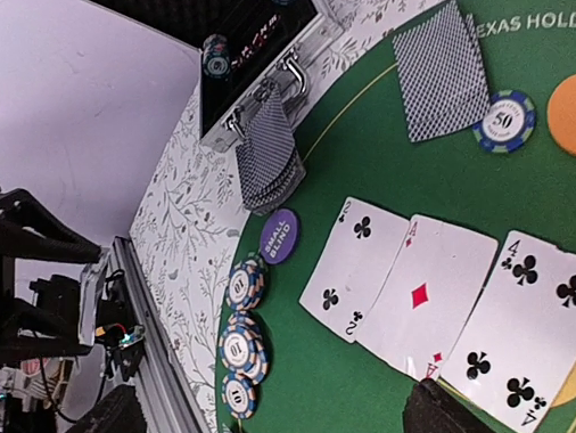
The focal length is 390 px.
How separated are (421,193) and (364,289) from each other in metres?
0.070

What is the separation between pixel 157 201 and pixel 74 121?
219 mm

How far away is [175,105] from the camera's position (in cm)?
67.2

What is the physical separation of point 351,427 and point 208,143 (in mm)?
336

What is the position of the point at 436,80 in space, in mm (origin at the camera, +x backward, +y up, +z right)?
(-240, 91, 102)

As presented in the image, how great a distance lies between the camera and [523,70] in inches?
7.55

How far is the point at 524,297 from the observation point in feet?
0.531

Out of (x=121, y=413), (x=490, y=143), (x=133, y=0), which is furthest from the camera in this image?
(x=133, y=0)

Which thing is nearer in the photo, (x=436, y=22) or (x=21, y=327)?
(x=21, y=327)

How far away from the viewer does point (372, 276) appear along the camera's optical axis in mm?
237

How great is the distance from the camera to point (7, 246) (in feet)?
0.539

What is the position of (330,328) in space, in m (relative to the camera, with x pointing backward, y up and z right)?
(-0.252, -0.075, 0.029)

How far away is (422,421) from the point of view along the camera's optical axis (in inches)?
3.38

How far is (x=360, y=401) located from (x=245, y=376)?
10.8 cm

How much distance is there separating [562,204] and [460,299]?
0.072m

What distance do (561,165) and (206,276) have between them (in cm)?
33.7

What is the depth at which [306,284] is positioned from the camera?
28.3 cm

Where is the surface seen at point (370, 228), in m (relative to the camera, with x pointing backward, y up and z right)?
(-0.249, -0.008, 0.054)

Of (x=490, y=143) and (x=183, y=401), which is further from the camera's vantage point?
(x=183, y=401)

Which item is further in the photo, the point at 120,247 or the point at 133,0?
the point at 120,247

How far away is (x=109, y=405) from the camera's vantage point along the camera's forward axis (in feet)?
0.256

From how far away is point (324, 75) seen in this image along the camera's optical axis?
1.137 ft

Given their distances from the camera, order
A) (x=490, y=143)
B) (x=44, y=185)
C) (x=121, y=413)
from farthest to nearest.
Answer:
(x=44, y=185)
(x=490, y=143)
(x=121, y=413)
